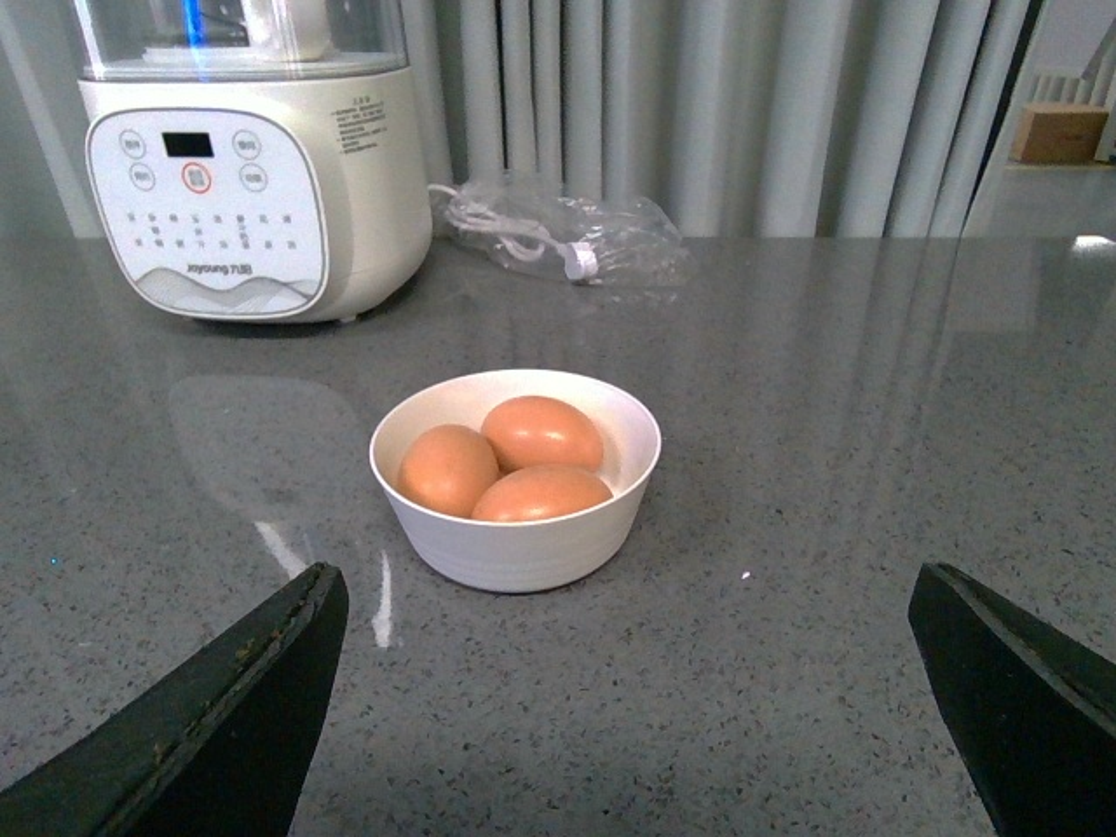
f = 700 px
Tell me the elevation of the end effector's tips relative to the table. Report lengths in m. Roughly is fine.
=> The fingertips are 0.13 m off the table.
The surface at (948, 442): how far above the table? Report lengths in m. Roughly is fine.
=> The surface at (948, 442) is 0.00 m above the table.
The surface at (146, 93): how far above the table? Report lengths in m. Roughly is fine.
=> Relative to the table, the height of the surface at (146, 93) is 0.16 m.
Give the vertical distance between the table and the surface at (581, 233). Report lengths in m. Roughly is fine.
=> Relative to the table, the height of the surface at (581, 233) is 0.04 m.
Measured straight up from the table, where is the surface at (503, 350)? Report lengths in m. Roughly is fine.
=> The surface at (503, 350) is 0.00 m above the table.
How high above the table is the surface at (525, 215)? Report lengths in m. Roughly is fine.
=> Relative to the table, the height of the surface at (525, 215) is 0.04 m.
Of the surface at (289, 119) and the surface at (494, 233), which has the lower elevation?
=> Of the surface at (289, 119) and the surface at (494, 233), the surface at (494, 233) is lower.
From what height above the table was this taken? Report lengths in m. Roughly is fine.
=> The camera is 0.20 m above the table.
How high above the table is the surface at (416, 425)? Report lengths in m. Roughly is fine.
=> The surface at (416, 425) is 0.04 m above the table.
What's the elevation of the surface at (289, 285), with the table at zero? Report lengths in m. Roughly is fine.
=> The surface at (289, 285) is 0.05 m above the table.
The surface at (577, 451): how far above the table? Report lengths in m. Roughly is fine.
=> Relative to the table, the height of the surface at (577, 451) is 0.03 m.
